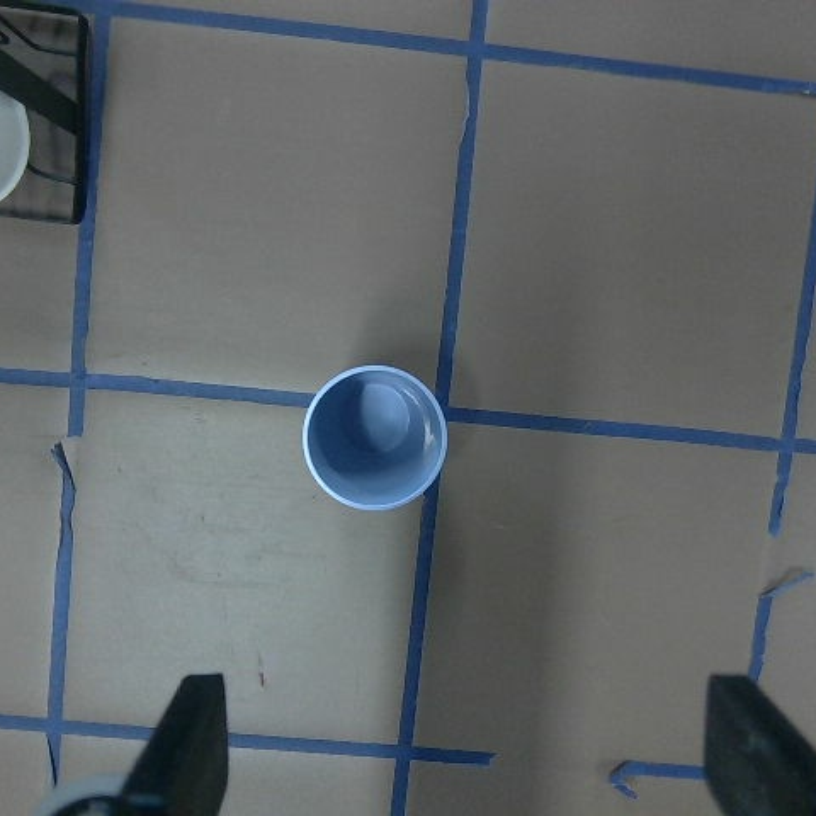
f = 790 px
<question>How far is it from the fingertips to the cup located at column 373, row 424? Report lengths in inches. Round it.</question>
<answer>The fingertips are 15 inches from the cup located at column 373, row 424.</answer>
